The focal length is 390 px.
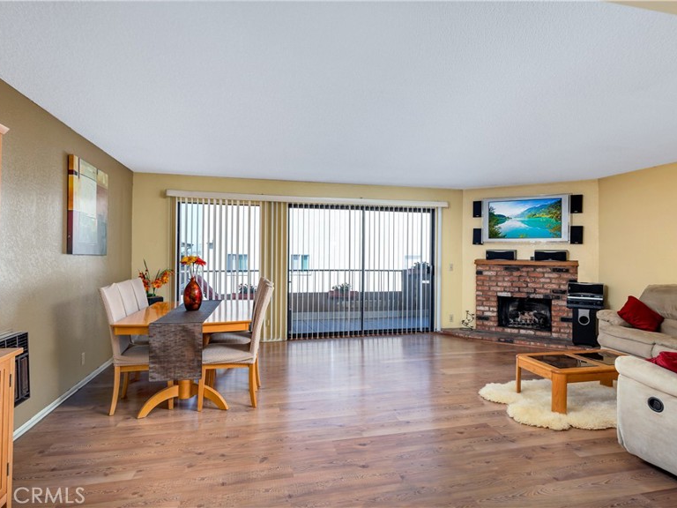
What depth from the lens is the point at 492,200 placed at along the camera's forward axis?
630cm

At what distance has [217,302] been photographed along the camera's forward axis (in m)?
4.35

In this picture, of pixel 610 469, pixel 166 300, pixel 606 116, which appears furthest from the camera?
pixel 166 300

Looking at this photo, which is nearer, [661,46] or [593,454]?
[661,46]

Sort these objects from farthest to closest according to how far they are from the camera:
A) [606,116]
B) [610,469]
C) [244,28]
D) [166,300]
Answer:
[166,300]
[606,116]
[610,469]
[244,28]

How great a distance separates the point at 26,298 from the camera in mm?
2969

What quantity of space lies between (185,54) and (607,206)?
19.0 ft

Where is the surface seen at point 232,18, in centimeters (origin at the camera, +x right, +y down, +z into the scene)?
(-50, -113, 187)

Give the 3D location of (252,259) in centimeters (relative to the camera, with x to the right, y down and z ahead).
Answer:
(-127, 9, 582)

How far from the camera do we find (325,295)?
20.2 ft

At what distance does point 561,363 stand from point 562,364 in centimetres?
4

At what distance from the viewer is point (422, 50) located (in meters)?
2.13

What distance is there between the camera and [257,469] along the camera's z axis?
7.79 feet

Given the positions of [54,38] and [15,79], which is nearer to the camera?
[54,38]

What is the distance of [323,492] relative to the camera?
214cm

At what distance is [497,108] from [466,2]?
137 cm

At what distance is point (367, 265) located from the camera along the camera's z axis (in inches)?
247

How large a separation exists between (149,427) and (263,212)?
3.49 meters

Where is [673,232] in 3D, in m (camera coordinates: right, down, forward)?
(4.08, -0.26, 4.56)

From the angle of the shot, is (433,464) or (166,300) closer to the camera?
(433,464)

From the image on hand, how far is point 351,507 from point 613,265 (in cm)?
526

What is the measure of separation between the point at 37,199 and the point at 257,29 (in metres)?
2.34

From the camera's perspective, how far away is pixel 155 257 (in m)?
5.60
